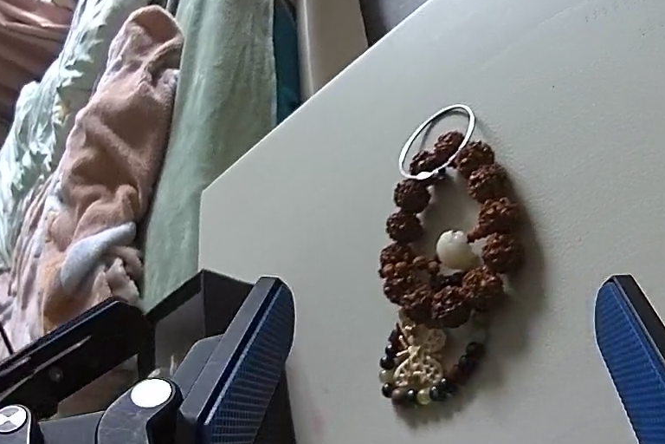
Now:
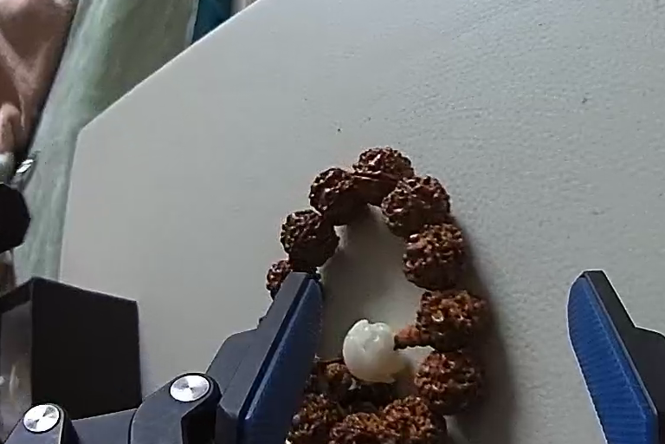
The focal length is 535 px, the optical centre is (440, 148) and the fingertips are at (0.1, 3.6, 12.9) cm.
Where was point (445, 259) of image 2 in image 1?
[493, 179]
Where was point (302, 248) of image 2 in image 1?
[407, 200]
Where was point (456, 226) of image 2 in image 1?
[497, 162]
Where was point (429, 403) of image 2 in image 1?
[491, 266]
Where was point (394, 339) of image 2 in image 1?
[467, 237]
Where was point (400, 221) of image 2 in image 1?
[463, 166]
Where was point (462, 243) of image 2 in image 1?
[502, 170]
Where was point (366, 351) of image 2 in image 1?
[451, 244]
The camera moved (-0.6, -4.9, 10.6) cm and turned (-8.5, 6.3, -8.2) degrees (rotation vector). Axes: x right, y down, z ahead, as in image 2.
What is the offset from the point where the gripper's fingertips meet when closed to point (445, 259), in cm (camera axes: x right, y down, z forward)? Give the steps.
Match in image 1: (493, 179)
Lens distortion: small
With the camera's turn undone = (493, 179) rotated by (8.5, -6.3, 8.2) degrees = (435, 103)
Parallax in y = 103 - 259 = -156 px
Pixels from centre = 103 - 148 = -45 px
Depth = (focal length * move down - pixels from centre * move ahead) / parallax = (535 * (-4.9) - (-45) * 10.6) / (-156) = (-2621.5 - (-477)) / (-156) = -2144.5 / (-156) = 13.7 cm
Right of the camera = (x - centre x) * depth / focal length = (445 - 440) * 13.7 / 535 = 0.1 cm
Down from the camera = (y - centre y) * depth / focal length = (259 - 148) * 13.7 / 535 = 2.8 cm
Offset = (right, down, depth) - fingertips = (0.1, 2.8, 13.7) - (0.1, 3.6, 12.9) = (0.0, -0.8, 0.8) cm
Would closing now pinch that exact spot? maybe
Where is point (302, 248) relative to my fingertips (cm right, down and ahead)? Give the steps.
Match in image 1: (407, 200)
Lens distortion: small
With the camera's turn undone = (407, 200) rotated by (8.5, -6.3, 8.2) degrees = (346, 111)
Parallax in y = 111 - 248 = -137 px
Pixels from centre = 111 - 148 = -37 px
Depth = (focal length * move down - pixels from centre * move ahead) / parallax = (535 * (-4.9) - (-37) * 10.6) / (-137) = (-2621.5 - (-392.2)) / (-137) = -2229.3 / (-137) = 16.3 cm
Right of the camera: about -4.4 cm
Down from the camera: about 3.1 cm
Offset = (right, down, depth) - fingertips = (-4.4, 3.1, 16.3) - (0.1, 3.6, 12.9) = (-4.5, -0.5, 3.4) cm
Would closing now pinch that exact spot? no
